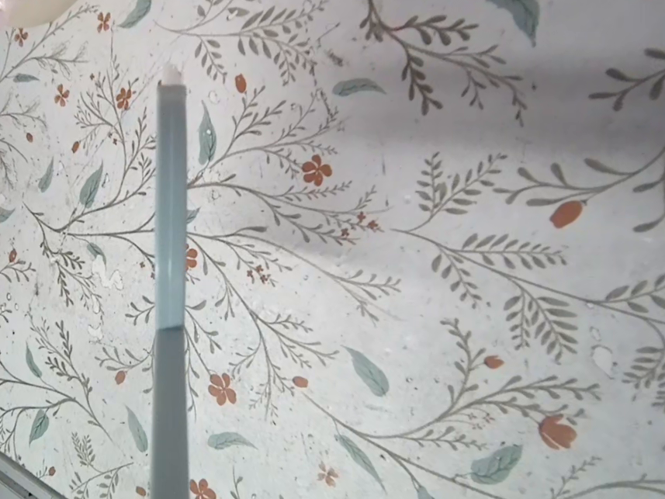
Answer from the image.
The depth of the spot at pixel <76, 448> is 12.9 inches.
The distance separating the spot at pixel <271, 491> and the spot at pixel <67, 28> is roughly 11.9 inches.
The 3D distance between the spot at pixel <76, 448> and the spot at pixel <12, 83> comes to 10.1 inches.
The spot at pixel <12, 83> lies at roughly 13.6 inches from the camera.
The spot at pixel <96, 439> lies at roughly 12.6 inches from the camera.
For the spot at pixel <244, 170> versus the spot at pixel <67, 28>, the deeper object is the spot at pixel <67, 28>.
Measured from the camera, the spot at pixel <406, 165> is 10.0 inches away.
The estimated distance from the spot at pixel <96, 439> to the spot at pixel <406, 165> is 9.9 inches.
